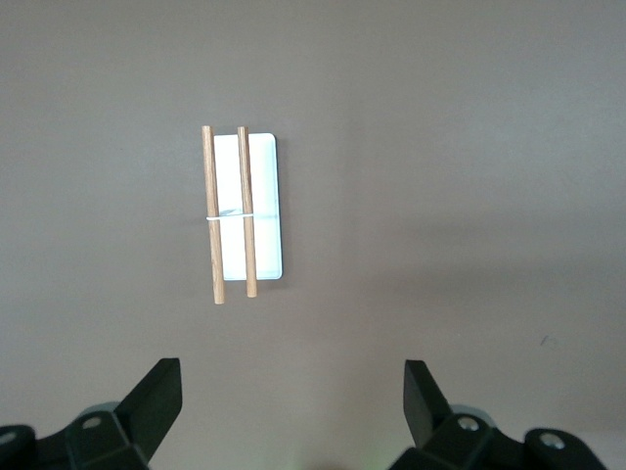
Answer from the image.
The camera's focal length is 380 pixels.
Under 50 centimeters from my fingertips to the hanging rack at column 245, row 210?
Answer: yes
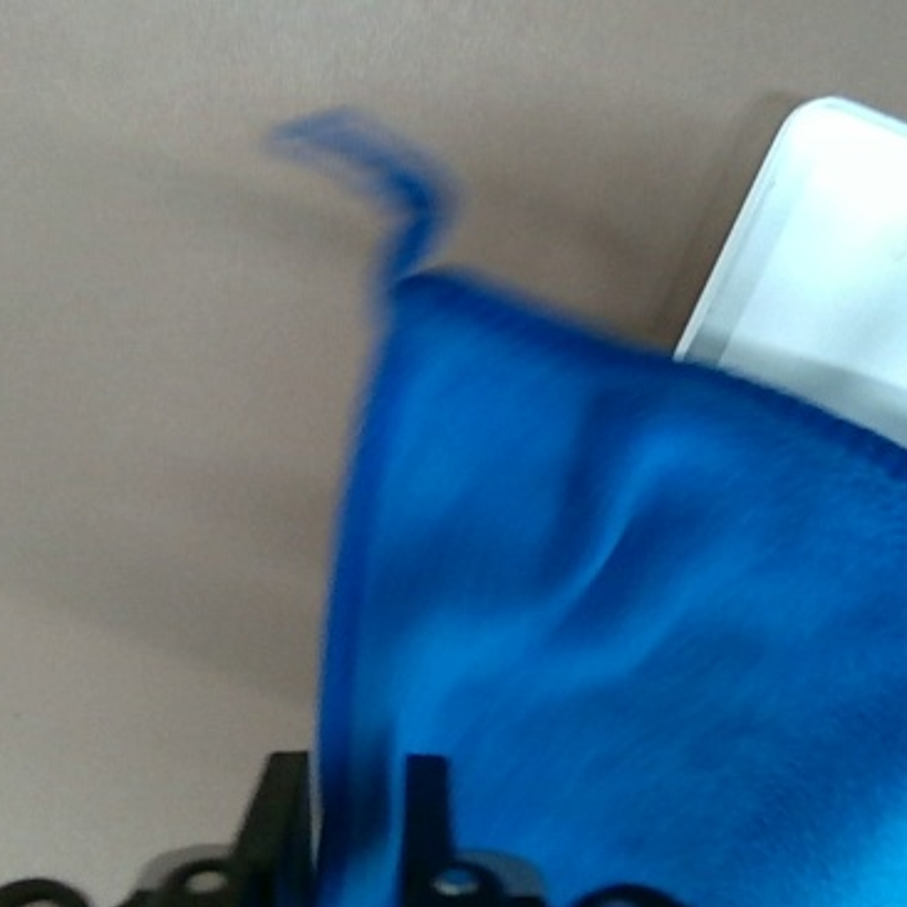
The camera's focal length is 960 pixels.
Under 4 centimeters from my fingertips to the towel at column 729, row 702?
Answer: no
